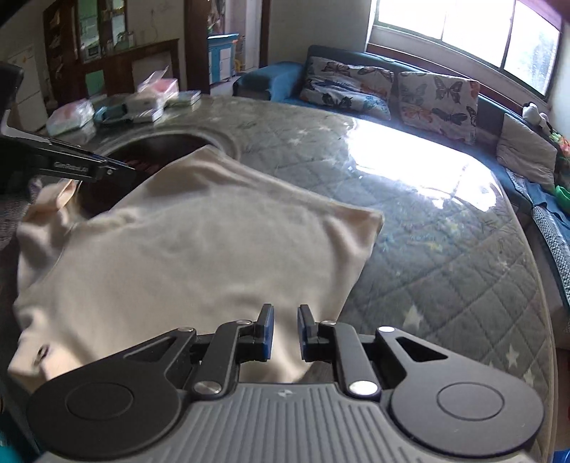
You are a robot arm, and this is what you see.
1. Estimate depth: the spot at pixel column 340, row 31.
About 146.1 centimeters
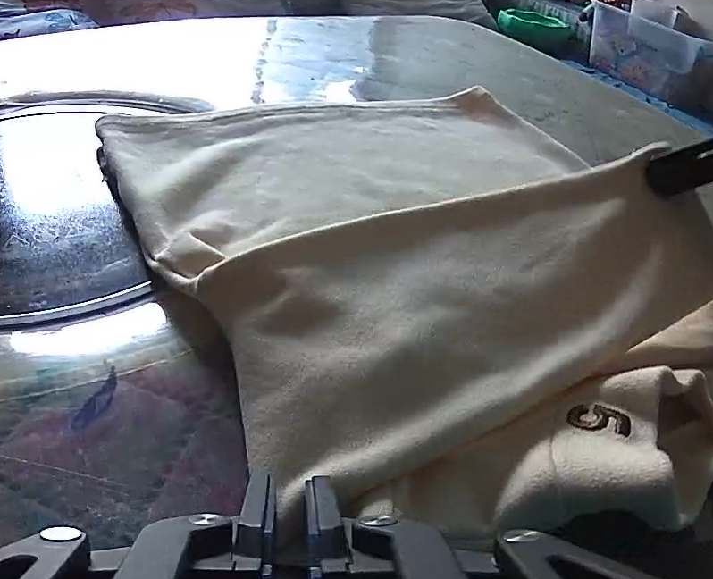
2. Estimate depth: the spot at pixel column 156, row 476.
About 17.9 centimeters
